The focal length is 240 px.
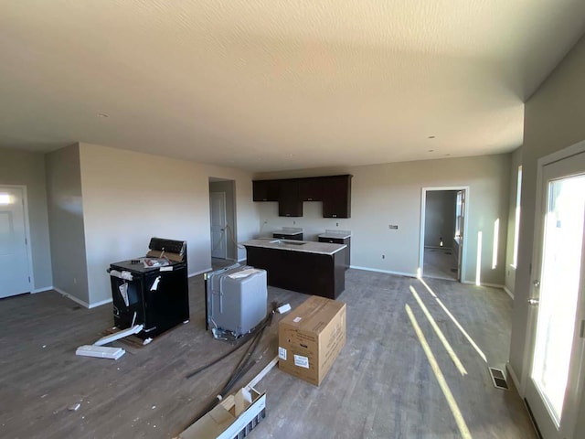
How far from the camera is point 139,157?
172 inches

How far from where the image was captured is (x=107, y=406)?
1.98 meters

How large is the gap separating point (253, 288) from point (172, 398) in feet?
4.26

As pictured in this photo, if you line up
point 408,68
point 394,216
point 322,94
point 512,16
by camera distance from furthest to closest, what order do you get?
1. point 394,216
2. point 322,94
3. point 408,68
4. point 512,16

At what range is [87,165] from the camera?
3703 millimetres

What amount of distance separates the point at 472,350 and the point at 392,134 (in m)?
2.80

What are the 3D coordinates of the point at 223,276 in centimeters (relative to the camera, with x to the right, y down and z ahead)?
(-86, 71, 298)

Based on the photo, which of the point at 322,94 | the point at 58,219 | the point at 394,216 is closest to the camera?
the point at 322,94

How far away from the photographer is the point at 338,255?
14.1ft

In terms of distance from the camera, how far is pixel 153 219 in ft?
15.2

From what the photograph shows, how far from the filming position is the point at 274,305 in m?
3.79

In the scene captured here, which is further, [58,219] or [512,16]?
[58,219]

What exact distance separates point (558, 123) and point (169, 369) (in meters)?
3.83

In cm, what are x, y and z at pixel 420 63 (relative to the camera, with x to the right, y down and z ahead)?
(86, -105, 162)

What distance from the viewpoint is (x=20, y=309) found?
3.75m

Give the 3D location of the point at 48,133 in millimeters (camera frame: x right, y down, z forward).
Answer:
(-3250, -1140, 3197)

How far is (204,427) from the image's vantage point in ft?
5.53

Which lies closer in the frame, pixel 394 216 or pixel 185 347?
pixel 185 347

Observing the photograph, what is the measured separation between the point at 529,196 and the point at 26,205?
7204mm

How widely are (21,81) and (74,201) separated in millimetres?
2543

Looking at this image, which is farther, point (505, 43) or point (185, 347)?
point (185, 347)

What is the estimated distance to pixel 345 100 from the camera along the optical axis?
220 centimetres

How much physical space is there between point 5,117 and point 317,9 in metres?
3.53
